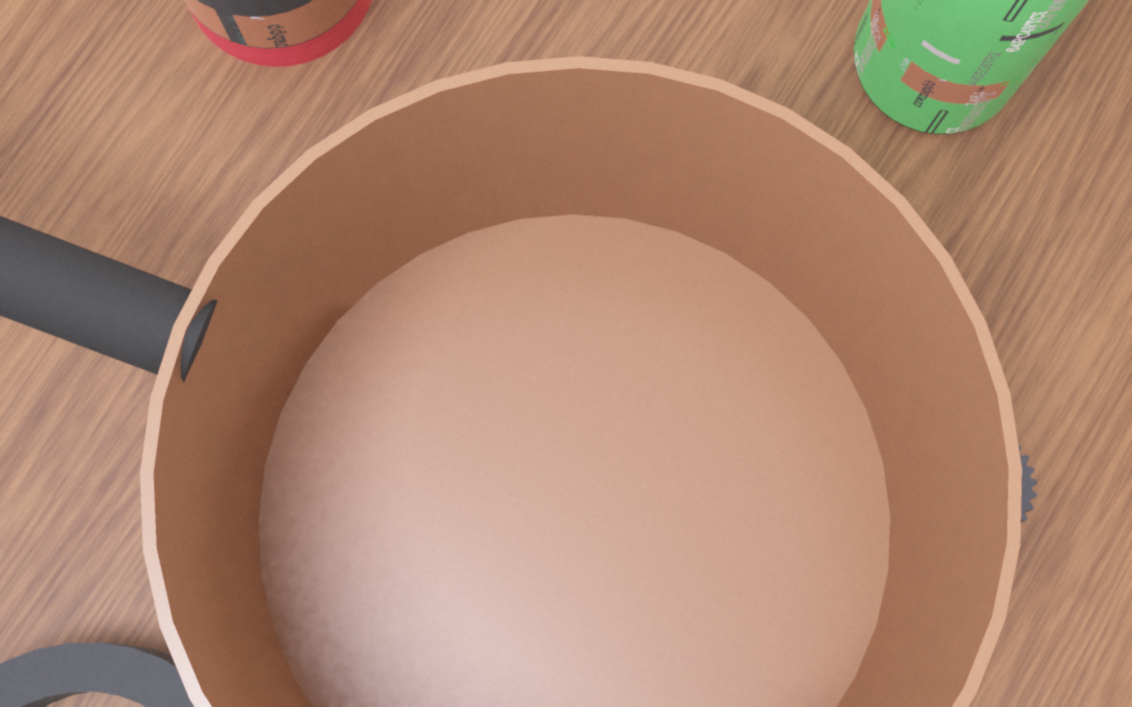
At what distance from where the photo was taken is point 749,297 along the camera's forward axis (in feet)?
1.545

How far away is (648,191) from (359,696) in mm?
169

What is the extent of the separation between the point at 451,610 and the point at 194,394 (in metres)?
0.117

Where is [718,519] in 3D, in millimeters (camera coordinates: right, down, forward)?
(45, 49, 457)

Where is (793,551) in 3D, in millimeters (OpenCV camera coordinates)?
(68, 59, 455)

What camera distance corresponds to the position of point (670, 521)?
0.457m

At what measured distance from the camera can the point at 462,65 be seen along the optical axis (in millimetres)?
490

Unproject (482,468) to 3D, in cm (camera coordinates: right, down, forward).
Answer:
(-2.5, 3.5, 46.0)

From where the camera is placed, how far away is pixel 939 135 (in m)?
0.486

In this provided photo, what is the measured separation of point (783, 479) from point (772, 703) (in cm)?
6.6

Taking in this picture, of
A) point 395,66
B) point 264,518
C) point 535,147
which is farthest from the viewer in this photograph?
point 395,66

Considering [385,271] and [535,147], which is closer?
[535,147]

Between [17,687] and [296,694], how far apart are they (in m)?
0.077

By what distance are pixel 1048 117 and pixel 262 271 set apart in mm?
257

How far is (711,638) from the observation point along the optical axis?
0.450m

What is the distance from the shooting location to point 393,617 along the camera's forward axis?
45.0 centimetres

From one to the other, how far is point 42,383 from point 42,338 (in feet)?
0.045

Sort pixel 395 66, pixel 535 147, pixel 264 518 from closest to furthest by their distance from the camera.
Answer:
pixel 535 147
pixel 264 518
pixel 395 66

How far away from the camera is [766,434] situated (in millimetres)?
462

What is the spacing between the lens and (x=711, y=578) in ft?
1.488

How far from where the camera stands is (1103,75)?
0.491 m

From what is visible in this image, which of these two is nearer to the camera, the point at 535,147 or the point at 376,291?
the point at 535,147
